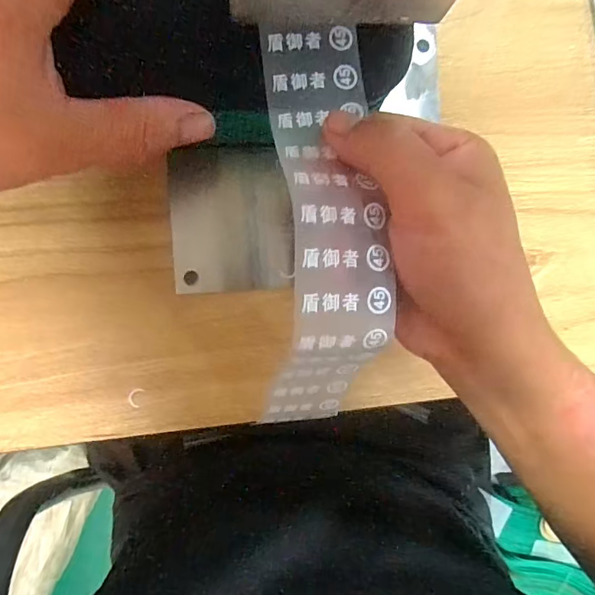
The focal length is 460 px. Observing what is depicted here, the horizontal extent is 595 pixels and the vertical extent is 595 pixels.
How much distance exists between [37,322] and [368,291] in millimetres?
163

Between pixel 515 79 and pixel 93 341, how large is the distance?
266 millimetres

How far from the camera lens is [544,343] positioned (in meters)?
0.180

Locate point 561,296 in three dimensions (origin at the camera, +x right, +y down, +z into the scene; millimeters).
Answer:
(148, -1, 258)

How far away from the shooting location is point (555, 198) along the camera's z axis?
0.259m

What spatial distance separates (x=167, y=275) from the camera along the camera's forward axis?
0.760 feet

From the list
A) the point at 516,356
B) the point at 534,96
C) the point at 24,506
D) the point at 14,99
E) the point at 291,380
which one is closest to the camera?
the point at 14,99

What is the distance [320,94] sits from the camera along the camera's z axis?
7.62 inches

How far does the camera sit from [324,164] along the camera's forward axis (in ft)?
0.601

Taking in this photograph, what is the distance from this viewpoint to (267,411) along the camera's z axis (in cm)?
22.4

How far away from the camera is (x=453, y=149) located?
178mm

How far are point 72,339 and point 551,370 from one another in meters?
0.216

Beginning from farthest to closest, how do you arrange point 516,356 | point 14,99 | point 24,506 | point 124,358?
point 24,506 → point 124,358 → point 516,356 → point 14,99

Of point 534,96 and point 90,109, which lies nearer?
point 90,109

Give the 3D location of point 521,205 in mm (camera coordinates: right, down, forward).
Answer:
(126, -52, 258)

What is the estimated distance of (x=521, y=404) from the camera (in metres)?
0.189

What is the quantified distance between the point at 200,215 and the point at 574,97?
0.712 feet

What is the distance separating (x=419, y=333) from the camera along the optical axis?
0.199 m

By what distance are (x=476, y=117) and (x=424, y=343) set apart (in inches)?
5.39

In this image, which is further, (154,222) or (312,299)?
(154,222)

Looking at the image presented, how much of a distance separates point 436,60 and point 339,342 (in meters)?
0.173

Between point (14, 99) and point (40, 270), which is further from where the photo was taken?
point (40, 270)

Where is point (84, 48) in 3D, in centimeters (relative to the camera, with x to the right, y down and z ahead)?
(-8.0, -9.3, 17.2)
